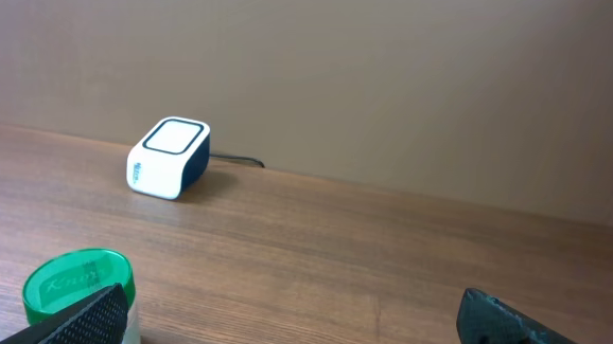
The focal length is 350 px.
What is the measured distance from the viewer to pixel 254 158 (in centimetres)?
63.9

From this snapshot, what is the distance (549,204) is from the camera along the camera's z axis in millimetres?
611

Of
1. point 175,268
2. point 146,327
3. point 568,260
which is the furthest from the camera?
point 568,260

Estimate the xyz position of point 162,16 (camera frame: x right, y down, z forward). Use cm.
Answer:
(-23.6, -25.5, 55.5)

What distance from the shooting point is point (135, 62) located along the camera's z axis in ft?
1.940

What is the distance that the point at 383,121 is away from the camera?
1.917 ft

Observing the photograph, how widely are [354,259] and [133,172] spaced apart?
0.334 metres

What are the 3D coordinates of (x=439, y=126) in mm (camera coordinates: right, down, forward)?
(219, -75, 577)

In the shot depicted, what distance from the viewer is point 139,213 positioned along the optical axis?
449 mm

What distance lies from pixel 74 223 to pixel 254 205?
230mm

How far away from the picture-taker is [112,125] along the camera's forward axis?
644 millimetres

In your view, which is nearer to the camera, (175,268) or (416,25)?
(175,268)

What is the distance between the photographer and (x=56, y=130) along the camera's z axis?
66.2 centimetres

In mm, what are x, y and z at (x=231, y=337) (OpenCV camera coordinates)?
(-66, 145, 295)

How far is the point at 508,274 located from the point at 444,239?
0.286ft

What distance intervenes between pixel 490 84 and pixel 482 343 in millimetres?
548

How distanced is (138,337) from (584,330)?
1.440 ft

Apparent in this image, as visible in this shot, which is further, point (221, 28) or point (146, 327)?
point (221, 28)

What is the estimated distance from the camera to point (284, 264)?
39.6 cm

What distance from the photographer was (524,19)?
0.503 m

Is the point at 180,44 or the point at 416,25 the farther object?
the point at 180,44

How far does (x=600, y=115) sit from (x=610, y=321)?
31.8 centimetres

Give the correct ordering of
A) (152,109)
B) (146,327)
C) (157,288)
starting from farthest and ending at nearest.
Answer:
(152,109)
(157,288)
(146,327)
